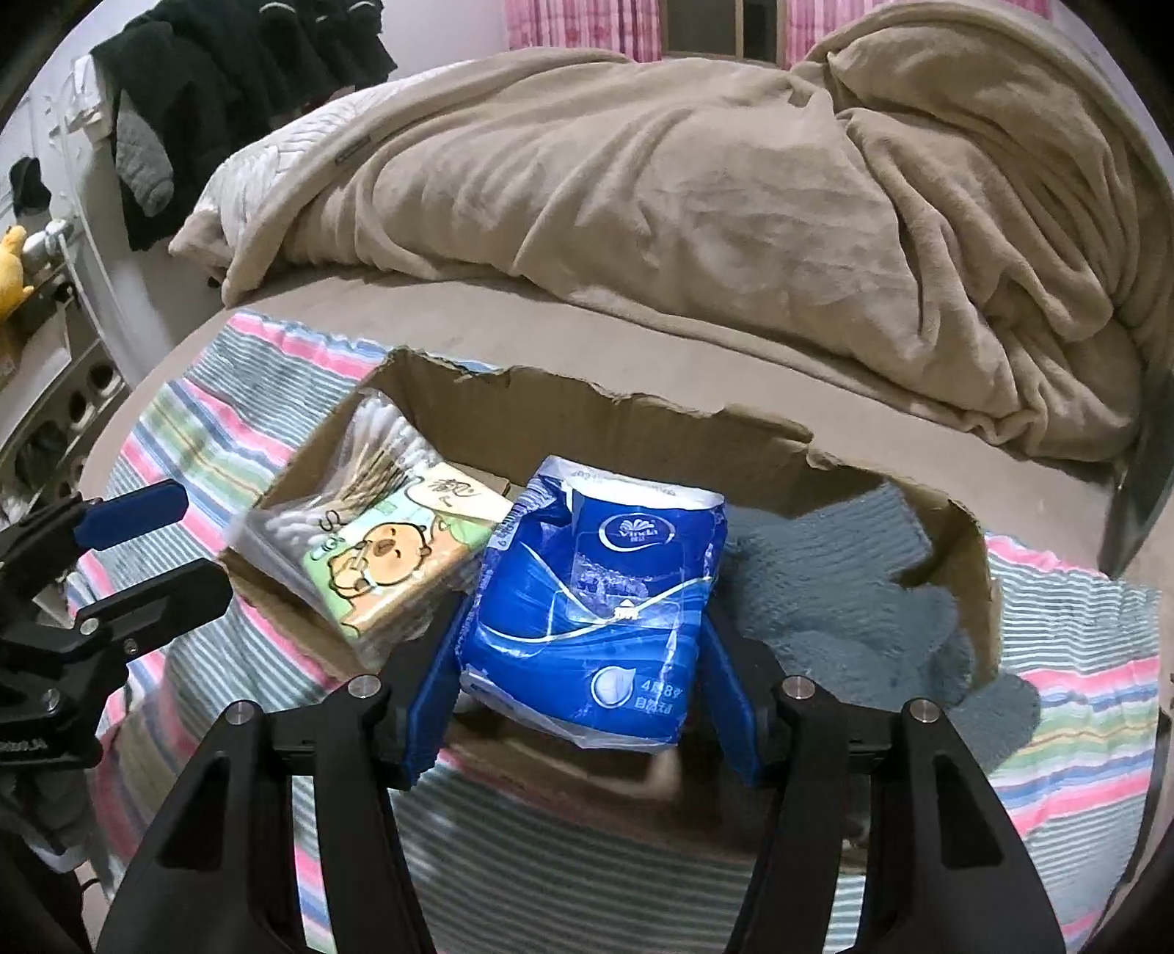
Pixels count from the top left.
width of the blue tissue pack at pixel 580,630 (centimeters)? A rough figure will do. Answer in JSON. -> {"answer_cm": 5}
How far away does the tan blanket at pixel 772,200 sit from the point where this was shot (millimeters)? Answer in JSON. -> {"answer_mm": 256}
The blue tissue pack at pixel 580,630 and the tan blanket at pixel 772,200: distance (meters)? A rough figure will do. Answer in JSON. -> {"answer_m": 0.31}
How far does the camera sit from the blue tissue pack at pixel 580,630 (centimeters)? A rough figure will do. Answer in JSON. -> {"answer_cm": 10}
